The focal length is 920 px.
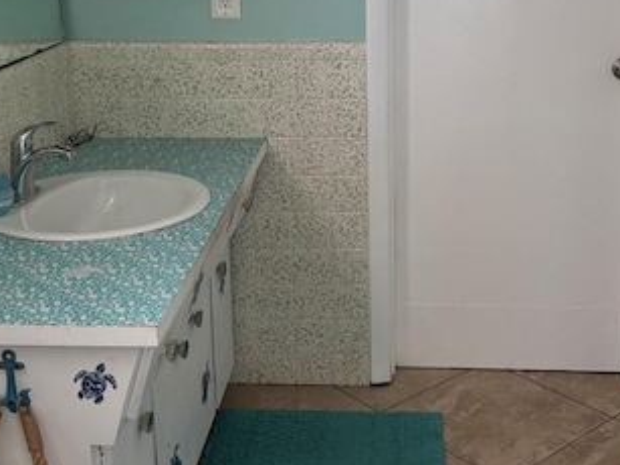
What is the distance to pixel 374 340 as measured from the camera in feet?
9.40

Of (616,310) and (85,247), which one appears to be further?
(616,310)

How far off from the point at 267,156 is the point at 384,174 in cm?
35

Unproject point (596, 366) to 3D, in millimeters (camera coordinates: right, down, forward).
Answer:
(921, 428, 2961)

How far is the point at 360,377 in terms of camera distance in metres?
2.91

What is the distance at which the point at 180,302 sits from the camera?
5.36ft

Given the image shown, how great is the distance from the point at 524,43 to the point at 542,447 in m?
1.15

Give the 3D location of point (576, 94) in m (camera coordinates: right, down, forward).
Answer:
(0.79, -0.41, 2.66)

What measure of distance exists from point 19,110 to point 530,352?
1.72m

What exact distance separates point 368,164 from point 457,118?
312mm

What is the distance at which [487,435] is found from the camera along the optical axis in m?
2.67

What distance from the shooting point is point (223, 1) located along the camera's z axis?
2542mm

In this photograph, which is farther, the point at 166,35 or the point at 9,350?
the point at 166,35

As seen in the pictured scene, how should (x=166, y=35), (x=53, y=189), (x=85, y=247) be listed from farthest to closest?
1. (x=166, y=35)
2. (x=53, y=189)
3. (x=85, y=247)

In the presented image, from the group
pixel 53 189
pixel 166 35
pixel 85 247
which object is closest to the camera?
pixel 85 247

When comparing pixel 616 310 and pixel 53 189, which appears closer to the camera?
pixel 53 189

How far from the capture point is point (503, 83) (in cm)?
267

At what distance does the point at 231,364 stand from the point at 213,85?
0.82 m

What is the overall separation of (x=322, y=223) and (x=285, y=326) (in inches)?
13.9

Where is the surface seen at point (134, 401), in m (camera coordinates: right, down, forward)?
(-0.29, 0.28, 1.59)

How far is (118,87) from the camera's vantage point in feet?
8.69

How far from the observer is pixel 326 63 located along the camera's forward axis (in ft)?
8.46

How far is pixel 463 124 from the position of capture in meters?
2.73
